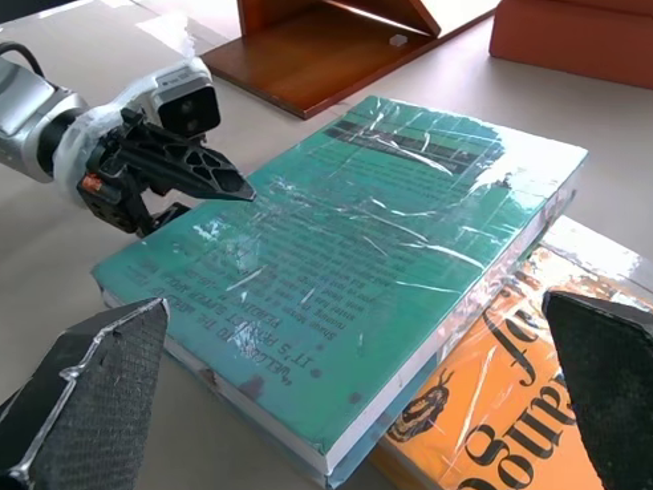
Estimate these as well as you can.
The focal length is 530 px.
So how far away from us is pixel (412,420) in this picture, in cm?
21.9 centimeters.
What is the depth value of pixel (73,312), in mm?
299 millimeters.
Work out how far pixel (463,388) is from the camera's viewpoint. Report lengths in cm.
22.9 centimeters.
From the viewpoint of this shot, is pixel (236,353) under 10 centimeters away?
No.
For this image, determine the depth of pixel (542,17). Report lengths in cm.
46.0 centimeters.
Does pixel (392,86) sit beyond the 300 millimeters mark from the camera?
Yes.
